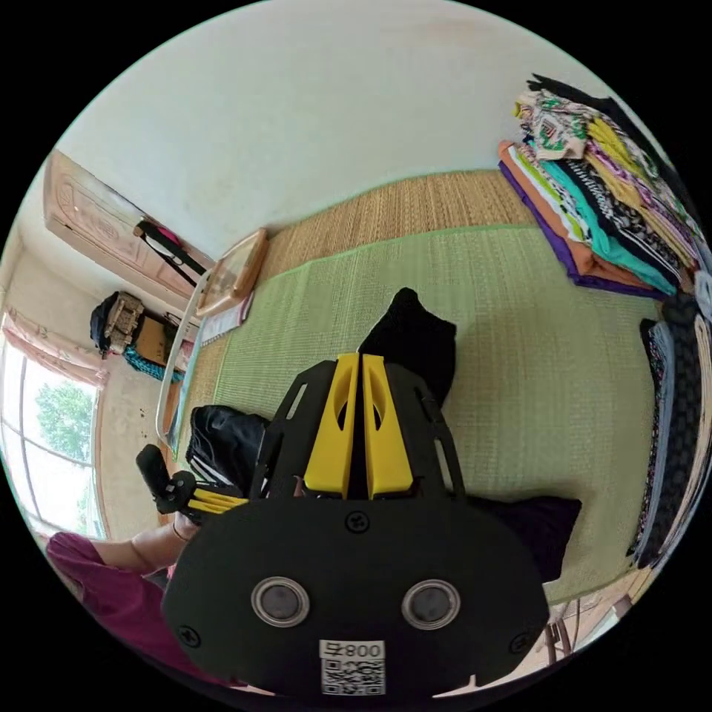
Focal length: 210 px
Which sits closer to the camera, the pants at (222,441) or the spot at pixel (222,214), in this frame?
The pants at (222,441)
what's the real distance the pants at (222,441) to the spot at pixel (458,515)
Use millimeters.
762 millimeters
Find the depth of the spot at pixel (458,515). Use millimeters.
45 millimeters
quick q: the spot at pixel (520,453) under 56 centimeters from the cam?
Yes
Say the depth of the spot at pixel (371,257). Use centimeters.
55.7 centimeters
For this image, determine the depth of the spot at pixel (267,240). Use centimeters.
86.2 centimeters
